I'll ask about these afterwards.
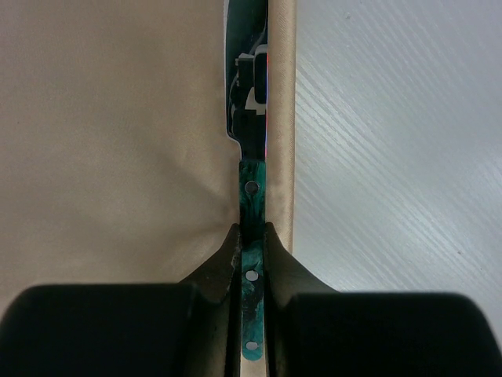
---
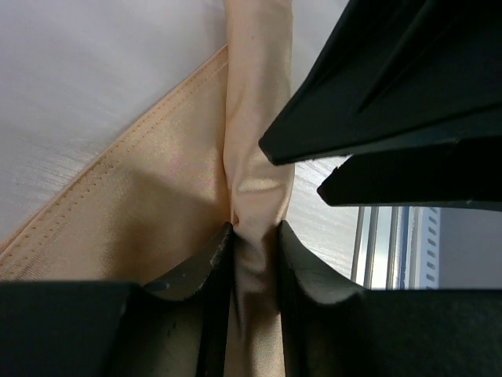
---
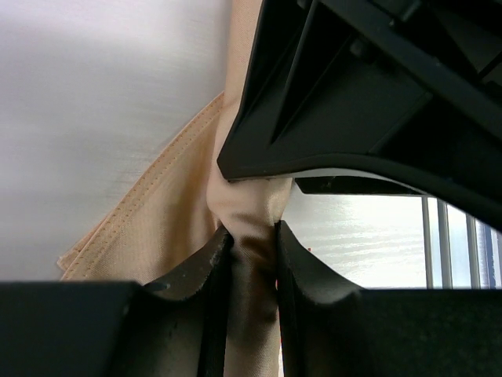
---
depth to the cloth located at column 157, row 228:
13.8 centimeters
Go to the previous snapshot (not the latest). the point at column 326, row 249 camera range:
20.0 centimeters
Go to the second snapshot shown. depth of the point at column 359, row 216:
22.7 centimeters
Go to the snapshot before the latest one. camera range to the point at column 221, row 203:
15.2 centimeters
